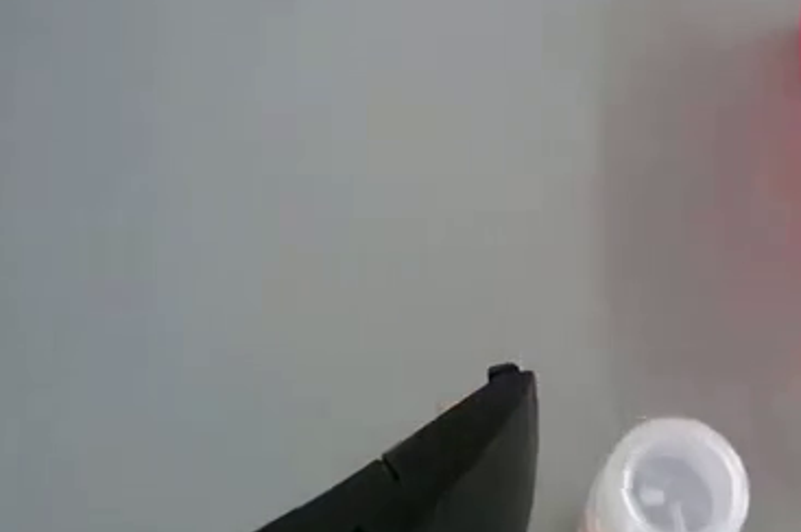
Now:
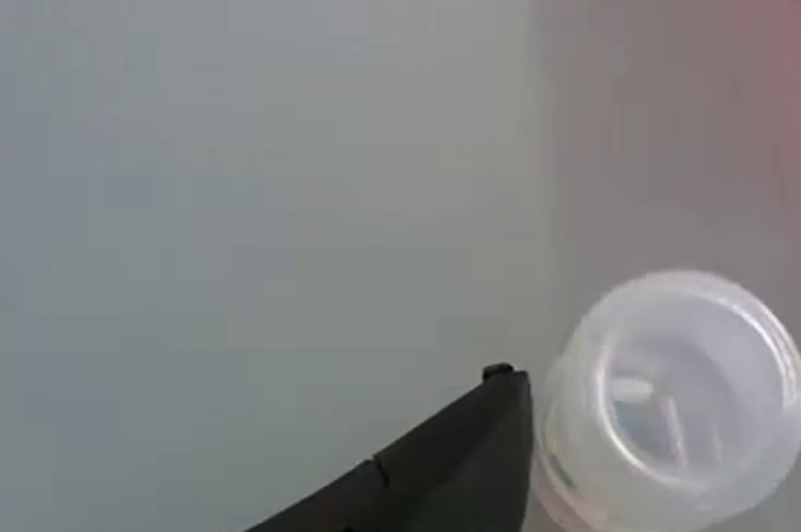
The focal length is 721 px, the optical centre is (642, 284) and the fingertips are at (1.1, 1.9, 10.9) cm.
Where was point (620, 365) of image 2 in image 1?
[643, 475]
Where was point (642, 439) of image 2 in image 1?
[658, 524]
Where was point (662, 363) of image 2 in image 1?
[670, 478]
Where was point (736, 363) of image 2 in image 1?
[713, 479]
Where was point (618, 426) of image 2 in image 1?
[641, 511]
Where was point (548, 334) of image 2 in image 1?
[595, 451]
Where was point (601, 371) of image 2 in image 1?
[627, 472]
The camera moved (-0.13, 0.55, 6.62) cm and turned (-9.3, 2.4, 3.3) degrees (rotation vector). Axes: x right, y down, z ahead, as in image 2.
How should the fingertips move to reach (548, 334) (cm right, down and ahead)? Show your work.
Same point in image 1: (595, 451)
Lens distortion: small
Corrected for the turn = (595, 451) rotated by (9.3, -2.4, -3.3) degrees = (572, 335)
Disparity in x = 572 - 548 = 24 px
Pixels from centre = 572 - 642 = -70 px
Depth = (focal length * move right - pixels from centre * move ahead) / disparity = (721 * (-0.13) - (-70) * 6.62) / 24 = (-93.73 - (-463.4)) / 24 = 369.67 / 24 = 15.4 cm
Right of the camera = (x - centre x) * depth / focal length = (548 - 642) * 15.4 / 721 = -2.0 cm
Down from the camera = (y - centre y) * depth / focal length = (334 - 284) * 15.4 / 721 = 1.1 cm
From the fingertips = (right, down, depth) - fingertips = (-2.0, 1.1, 15.4) - (1.1, 1.9, 10.9) = (-3.1, -0.8, 4.5) cm
Between the fingers? no
